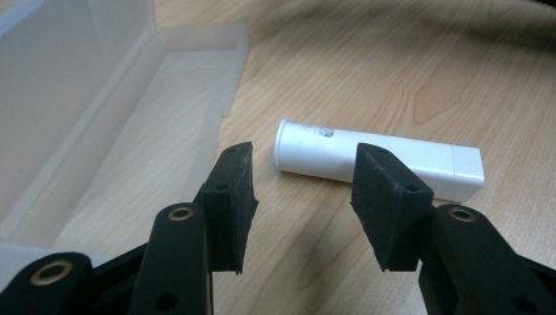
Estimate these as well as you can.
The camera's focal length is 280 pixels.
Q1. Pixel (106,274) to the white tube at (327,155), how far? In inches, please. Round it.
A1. Looks like 4 inches.

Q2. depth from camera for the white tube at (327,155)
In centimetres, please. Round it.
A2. The depth is 13 centimetres.

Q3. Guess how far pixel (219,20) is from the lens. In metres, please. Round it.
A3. Close to 0.25 metres.

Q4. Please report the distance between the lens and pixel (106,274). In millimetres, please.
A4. It's roughly 63 millimetres from the lens.

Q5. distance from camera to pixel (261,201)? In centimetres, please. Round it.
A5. Roughly 14 centimetres.

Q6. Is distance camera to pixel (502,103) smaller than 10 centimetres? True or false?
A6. false

